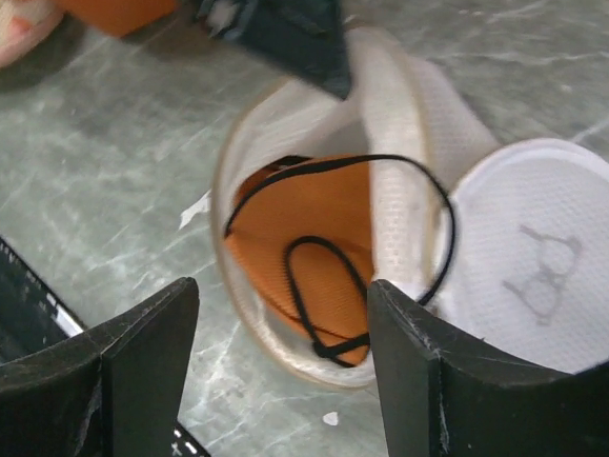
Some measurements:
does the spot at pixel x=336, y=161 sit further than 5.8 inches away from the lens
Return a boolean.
True
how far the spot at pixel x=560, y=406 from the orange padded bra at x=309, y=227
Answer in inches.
9 inches.
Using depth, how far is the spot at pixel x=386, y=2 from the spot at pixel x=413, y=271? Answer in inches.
9 inches.
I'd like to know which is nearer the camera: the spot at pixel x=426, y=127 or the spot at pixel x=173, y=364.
The spot at pixel x=173, y=364.
